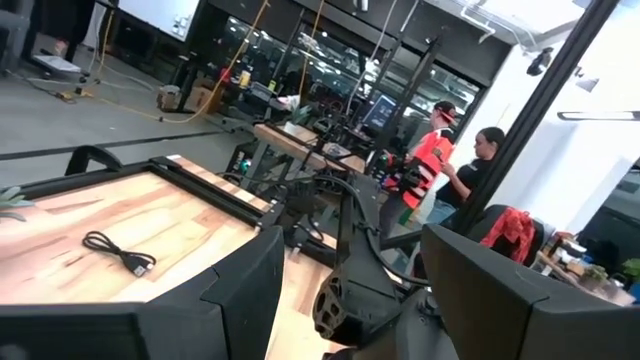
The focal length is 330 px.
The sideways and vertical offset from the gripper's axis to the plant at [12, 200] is 36.7 centimeters left and 8.9 centimeters down.
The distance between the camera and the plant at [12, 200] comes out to 36.7 centimeters.
